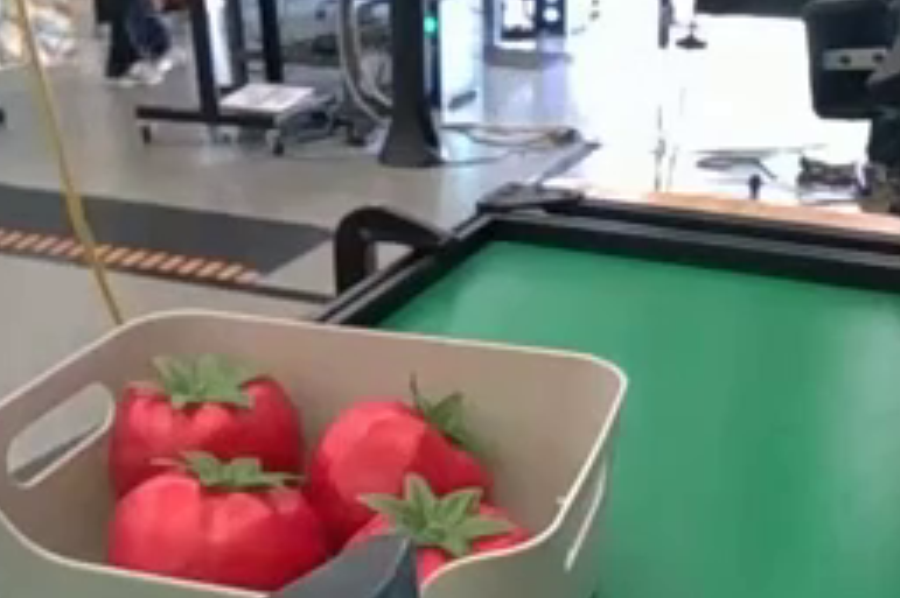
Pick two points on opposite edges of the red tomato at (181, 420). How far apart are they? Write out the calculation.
True span ≈ 6.1 cm
Edges: (114, 430), (291, 405)
Span in pixels = √((291 − 114)² + (430 − 405)²) = 179 px
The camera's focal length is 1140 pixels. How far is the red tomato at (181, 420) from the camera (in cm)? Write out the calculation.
Distance from the camera = focal length × true span / span in pixels = 1140 × 6.1 / 179 = 38.8 cm
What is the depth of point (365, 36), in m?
4.63
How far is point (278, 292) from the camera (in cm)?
305.6
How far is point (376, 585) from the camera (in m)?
0.09
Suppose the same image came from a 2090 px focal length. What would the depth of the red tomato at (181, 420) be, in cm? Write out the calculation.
Distance from the camera = focal length × true span / span in pixels = 2090 × 6.1 / 179 = 71.2 cm
